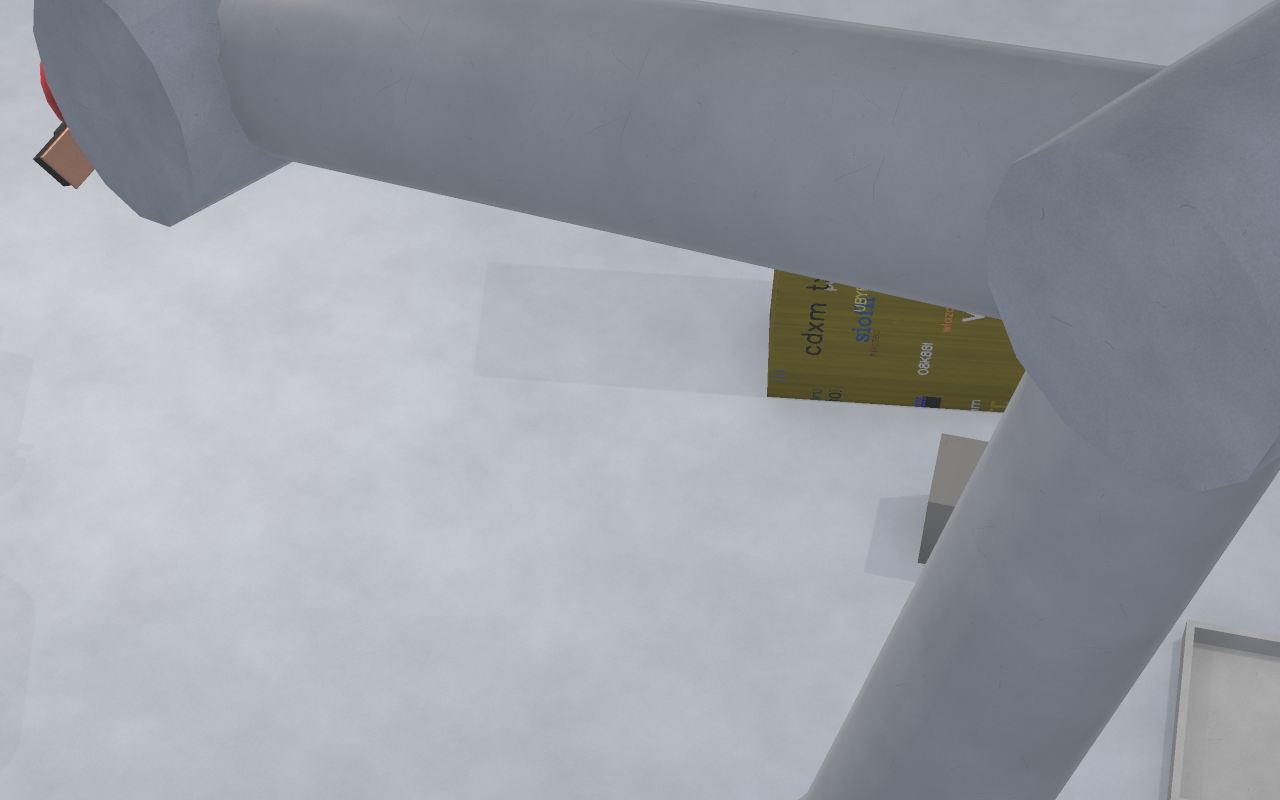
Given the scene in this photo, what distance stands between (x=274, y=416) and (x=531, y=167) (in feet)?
1.973

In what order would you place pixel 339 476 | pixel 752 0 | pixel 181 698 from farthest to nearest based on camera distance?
pixel 752 0, pixel 339 476, pixel 181 698

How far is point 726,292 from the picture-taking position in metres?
1.614

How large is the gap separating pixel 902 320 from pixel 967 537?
586 mm

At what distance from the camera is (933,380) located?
1.543 meters

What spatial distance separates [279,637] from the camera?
143.6 cm

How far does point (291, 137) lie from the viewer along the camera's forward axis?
3.490 ft

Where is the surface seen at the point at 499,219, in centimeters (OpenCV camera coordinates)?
(-8.0, -10.3, 164.7)

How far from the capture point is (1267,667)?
144.3 centimetres

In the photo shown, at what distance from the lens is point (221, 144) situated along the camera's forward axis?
3.549 feet

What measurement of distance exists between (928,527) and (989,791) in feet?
1.508

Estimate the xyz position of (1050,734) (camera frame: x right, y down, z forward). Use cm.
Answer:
(13.8, 11.3, 97.3)

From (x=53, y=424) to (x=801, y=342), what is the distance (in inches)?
15.67

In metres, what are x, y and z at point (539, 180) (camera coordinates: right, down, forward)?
(-0.034, -0.073, 0.966)

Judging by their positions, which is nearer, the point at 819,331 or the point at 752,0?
the point at 819,331

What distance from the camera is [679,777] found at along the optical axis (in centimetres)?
138.8

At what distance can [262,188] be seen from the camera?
5.437ft

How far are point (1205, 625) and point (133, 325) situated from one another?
59.6 centimetres

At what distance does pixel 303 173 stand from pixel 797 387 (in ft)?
1.069

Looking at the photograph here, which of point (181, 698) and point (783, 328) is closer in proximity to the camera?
point (181, 698)

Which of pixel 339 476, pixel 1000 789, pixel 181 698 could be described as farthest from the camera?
pixel 339 476

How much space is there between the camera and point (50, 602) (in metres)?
1.445
